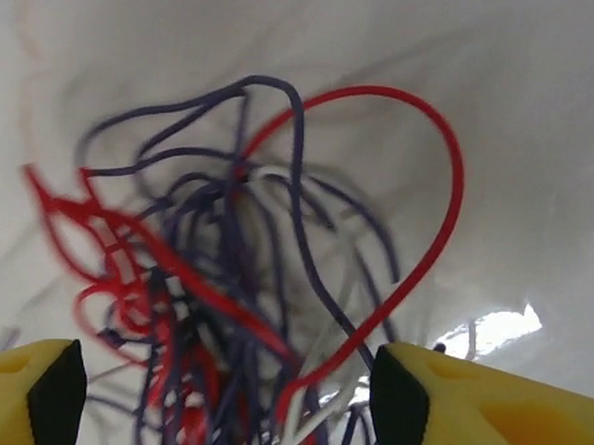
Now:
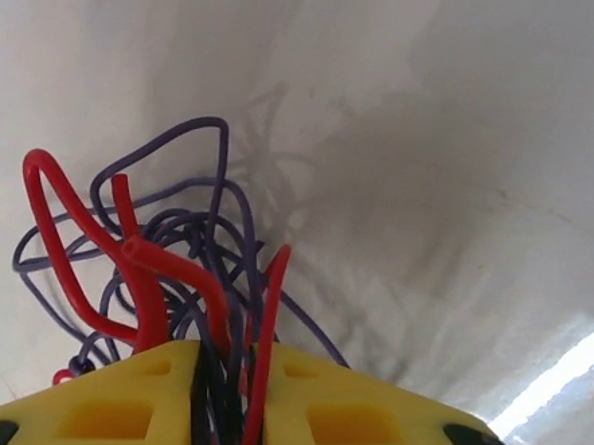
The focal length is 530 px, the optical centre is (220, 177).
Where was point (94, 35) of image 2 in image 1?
out of view
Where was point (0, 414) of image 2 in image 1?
on the gripper
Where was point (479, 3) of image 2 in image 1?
out of view
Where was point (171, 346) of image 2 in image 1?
on the gripper
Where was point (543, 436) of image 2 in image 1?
out of view
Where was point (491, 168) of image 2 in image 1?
out of view
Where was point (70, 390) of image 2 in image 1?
on the gripper
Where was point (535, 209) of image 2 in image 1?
out of view
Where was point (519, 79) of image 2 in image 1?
out of view
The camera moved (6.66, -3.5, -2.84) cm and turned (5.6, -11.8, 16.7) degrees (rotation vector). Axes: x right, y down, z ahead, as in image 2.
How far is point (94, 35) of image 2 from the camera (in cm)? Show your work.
Match in image 1: out of view, so can't triangulate
Depth ~ 12.0 cm
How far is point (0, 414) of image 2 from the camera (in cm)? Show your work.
Match in image 1: it moves with the camera, so can't triangulate
Depth ~ 6.5 cm
